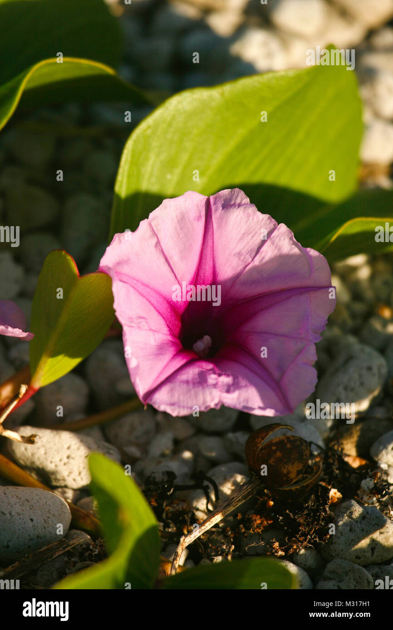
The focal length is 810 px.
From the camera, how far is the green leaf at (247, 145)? 21.9cm
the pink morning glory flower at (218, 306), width 5.2cm
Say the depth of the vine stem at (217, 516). 17.6cm
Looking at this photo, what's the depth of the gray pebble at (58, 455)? 19.7cm
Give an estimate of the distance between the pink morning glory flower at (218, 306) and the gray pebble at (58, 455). 5.4cm
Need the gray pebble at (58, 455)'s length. 2.8cm
